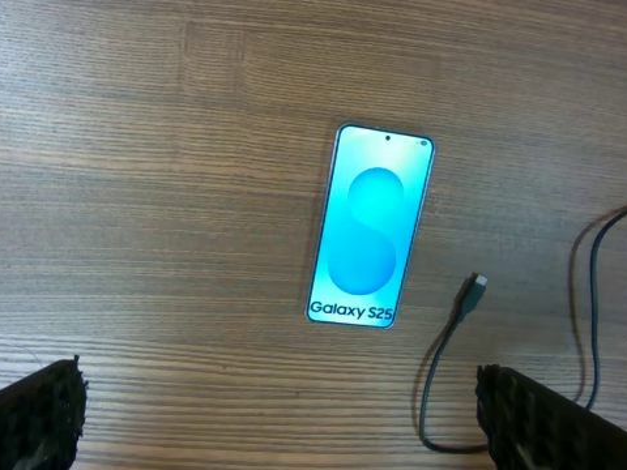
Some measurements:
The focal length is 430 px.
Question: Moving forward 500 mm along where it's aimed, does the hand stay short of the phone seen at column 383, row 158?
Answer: no

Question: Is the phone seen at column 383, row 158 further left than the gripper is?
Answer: no

